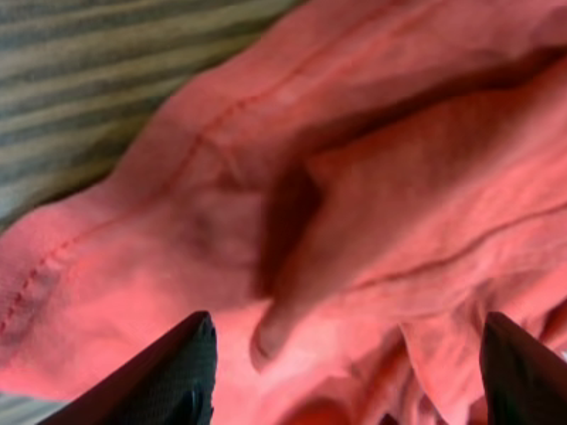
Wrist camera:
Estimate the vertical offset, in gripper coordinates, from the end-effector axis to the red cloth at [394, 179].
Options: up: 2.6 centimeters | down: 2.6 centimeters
up: 2.6 centimeters
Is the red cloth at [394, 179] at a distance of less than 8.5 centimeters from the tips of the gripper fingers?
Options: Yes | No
Yes
